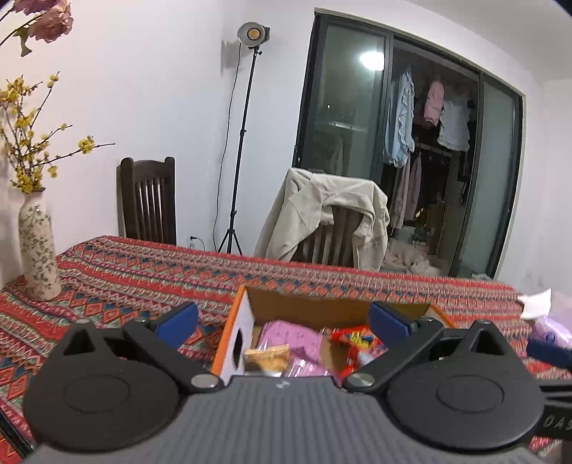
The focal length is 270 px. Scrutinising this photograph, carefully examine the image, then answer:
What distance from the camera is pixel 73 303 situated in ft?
1.128

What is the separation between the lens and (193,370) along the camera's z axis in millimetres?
64

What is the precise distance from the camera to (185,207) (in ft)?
4.418

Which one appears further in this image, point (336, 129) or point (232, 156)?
point (336, 129)

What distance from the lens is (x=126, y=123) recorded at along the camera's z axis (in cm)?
70.4

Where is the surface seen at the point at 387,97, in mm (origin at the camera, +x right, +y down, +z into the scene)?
(839, -1138, 1831)

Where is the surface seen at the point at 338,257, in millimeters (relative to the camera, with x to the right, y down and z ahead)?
(267, 94, 1285)

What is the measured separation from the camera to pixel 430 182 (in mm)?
3361

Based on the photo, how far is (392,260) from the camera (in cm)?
317.1

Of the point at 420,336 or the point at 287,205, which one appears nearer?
the point at 420,336

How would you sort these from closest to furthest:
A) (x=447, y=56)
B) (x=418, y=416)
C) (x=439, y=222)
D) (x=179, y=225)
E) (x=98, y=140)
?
(x=418, y=416), (x=98, y=140), (x=179, y=225), (x=447, y=56), (x=439, y=222)

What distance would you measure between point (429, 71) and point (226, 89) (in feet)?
7.023

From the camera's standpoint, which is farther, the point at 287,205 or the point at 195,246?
the point at 195,246

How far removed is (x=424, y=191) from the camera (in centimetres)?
339.1

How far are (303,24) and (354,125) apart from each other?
94.0 cm

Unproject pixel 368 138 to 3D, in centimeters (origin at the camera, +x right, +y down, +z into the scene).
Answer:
(68.2, -79.8, 197.2)

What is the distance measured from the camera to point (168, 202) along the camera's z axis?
1.089 metres

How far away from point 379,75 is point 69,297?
2.338 metres

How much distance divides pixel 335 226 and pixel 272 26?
1.588 metres

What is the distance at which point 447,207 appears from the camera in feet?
11.258

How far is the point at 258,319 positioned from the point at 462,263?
2635mm

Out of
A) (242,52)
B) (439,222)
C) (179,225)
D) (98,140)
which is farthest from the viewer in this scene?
(439,222)

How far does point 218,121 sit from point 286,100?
0.515 metres
